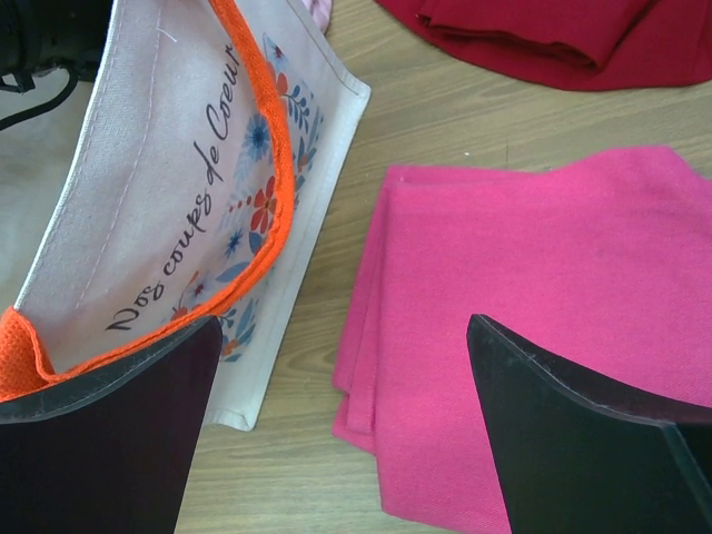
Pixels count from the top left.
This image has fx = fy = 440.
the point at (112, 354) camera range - 0.197 m
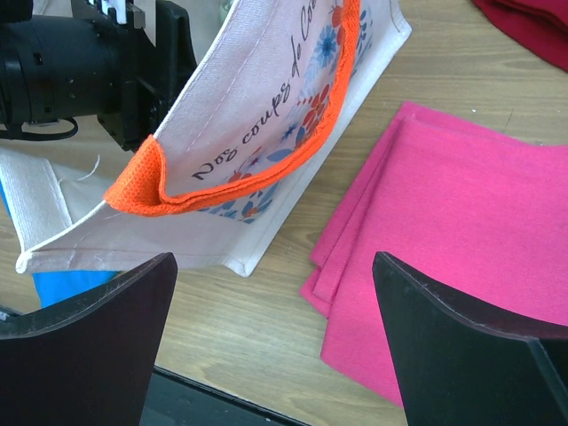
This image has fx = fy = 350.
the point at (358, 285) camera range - 0.322 m
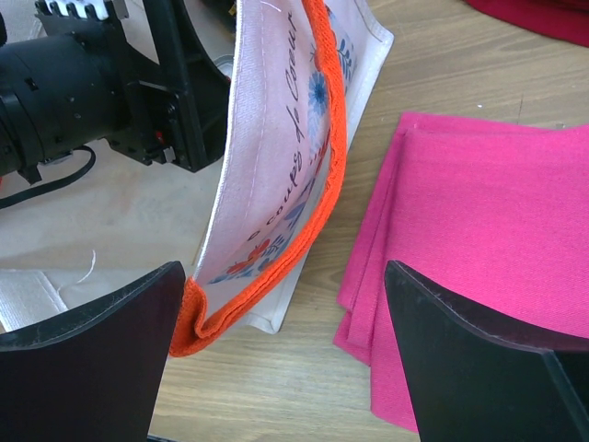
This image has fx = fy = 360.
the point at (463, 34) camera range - 0.354 m
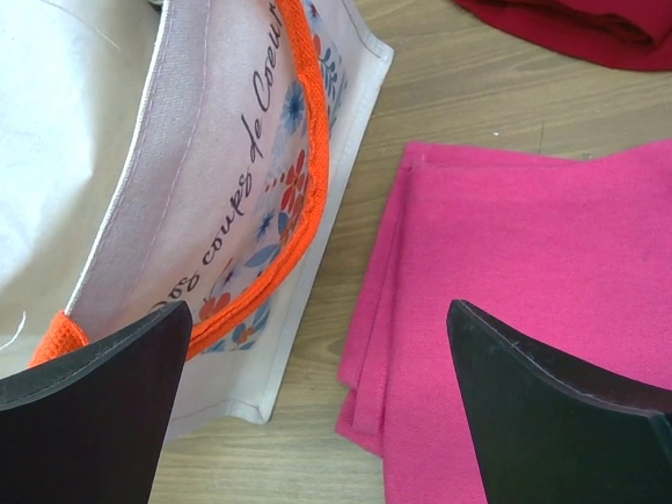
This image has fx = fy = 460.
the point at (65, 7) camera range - 0.265 m
